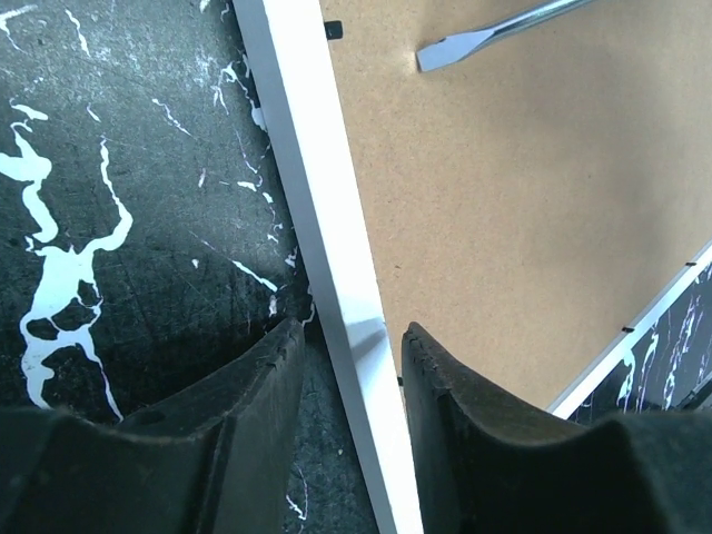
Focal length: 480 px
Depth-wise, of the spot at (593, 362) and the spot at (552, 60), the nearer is the spot at (552, 60).
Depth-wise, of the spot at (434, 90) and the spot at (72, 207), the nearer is the spot at (72, 207).
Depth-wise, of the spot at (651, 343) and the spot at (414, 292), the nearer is the spot at (414, 292).
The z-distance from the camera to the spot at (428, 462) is 9 cm.
